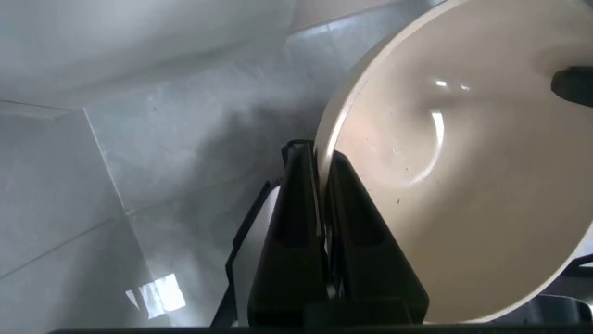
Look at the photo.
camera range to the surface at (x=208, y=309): 76.8 cm
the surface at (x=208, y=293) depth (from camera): 75.7 cm
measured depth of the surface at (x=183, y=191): 68.8 cm
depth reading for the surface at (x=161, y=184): 67.5 cm
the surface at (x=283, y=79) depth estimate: 67.4 cm
